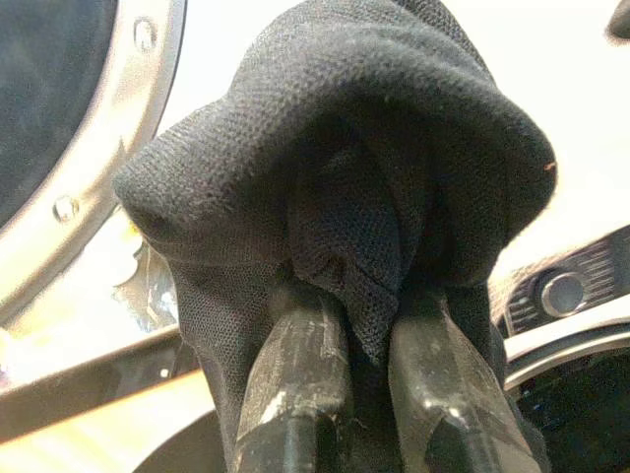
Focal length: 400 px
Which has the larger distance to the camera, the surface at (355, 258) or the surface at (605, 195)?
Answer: the surface at (605, 195)
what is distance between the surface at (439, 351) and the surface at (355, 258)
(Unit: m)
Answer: 0.020 m
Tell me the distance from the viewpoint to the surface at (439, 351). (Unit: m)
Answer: 0.063 m
